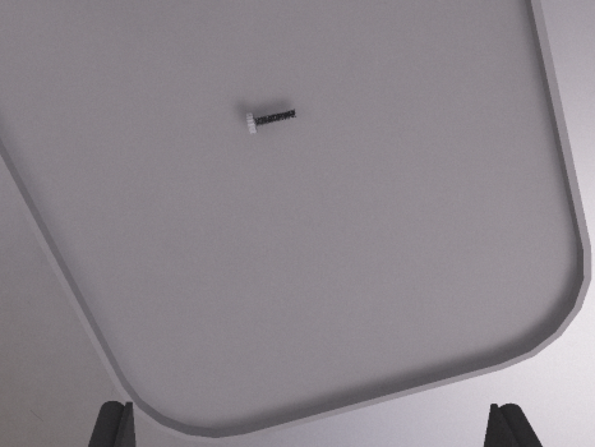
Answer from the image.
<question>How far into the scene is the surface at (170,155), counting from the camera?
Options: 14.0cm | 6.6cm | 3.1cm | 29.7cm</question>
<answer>29.7cm</answer>
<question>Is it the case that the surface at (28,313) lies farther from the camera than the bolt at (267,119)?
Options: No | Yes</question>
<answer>Yes</answer>
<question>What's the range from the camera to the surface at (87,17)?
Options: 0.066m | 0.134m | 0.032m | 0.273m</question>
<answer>0.273m</answer>
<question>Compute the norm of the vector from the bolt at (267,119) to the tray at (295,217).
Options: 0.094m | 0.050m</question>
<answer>0.050m</answer>
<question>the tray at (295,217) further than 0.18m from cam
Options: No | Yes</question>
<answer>Yes</answer>
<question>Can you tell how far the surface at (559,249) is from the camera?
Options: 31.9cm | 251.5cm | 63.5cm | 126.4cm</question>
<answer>31.9cm</answer>
